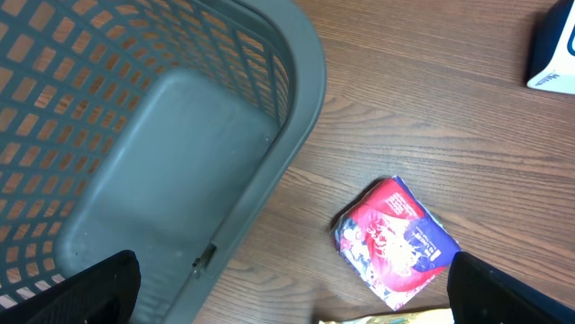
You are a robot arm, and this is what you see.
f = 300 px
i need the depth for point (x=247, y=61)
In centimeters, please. Approximately 28.4 centimeters.
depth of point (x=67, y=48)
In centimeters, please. The depth is 31.7 centimeters.
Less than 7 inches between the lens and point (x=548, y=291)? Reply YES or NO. NO
